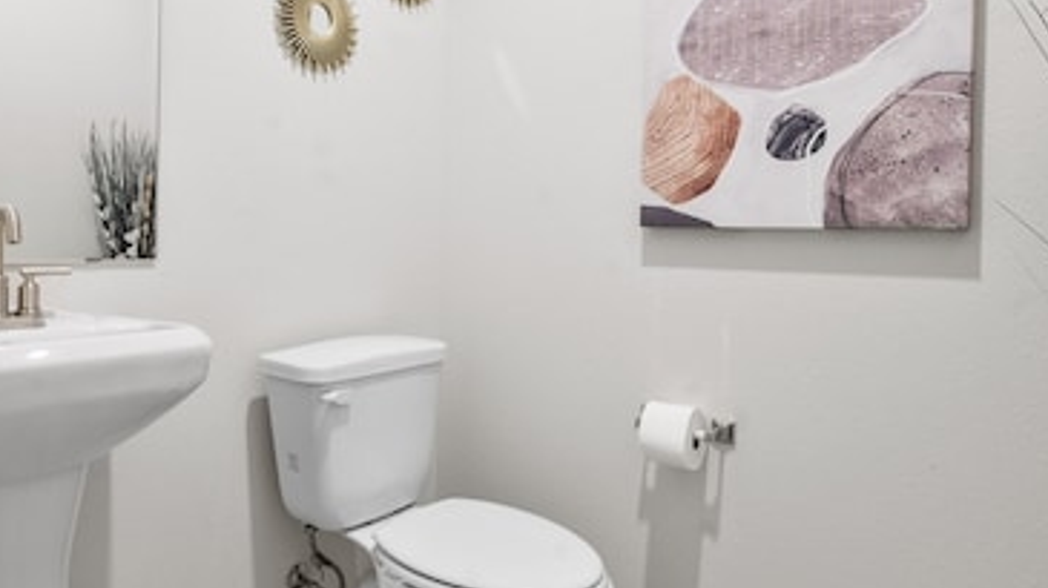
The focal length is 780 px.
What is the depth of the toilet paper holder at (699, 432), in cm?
157.1
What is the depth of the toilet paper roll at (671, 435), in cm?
155.0
